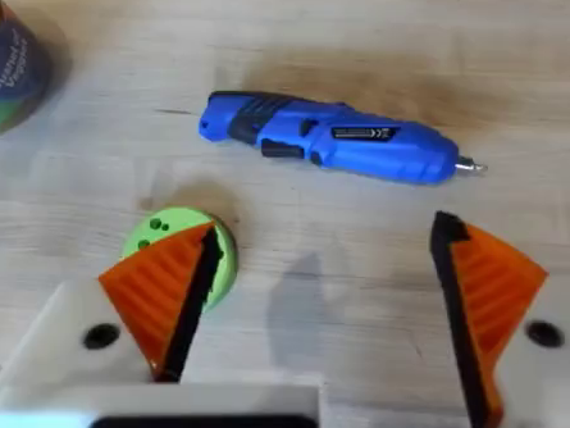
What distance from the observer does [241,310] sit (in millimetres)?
385

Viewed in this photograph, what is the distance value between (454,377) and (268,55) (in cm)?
31.6

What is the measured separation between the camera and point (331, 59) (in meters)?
0.422

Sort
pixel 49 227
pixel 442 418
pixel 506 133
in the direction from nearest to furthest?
pixel 442 418, pixel 506 133, pixel 49 227

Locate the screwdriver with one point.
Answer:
(329, 137)

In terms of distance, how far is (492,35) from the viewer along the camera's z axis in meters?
0.405

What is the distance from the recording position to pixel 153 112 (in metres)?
0.435

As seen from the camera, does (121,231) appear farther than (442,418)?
Yes

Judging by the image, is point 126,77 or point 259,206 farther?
point 126,77

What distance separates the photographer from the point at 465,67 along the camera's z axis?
402 millimetres

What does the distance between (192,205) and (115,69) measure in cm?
15.7

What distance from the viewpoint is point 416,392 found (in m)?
0.353

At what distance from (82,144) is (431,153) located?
1.013 feet

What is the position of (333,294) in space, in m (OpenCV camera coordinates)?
(0.039, 0.065, 0.377)

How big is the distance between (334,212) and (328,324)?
9.2cm

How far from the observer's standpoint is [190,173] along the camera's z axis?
1.368 feet

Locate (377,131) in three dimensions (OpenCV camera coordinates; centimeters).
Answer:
(7.1, -6.3, 35.5)

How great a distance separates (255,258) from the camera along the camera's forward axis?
0.392 meters
